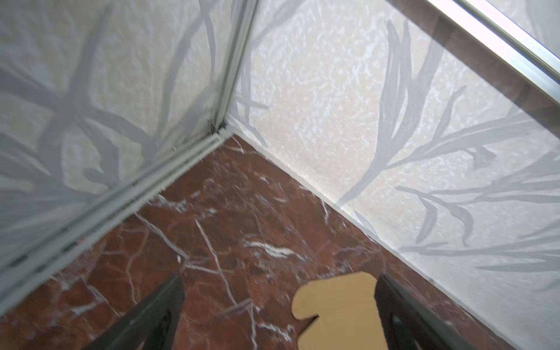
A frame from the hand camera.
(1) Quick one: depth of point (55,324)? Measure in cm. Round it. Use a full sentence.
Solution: Along the camera's viewing axis, point (55,324) is 21 centimetres out.
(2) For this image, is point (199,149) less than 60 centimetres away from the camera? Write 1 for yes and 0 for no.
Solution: 1
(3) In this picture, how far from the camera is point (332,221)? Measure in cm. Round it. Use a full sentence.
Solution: Point (332,221) lies at roughly 48 centimetres from the camera.
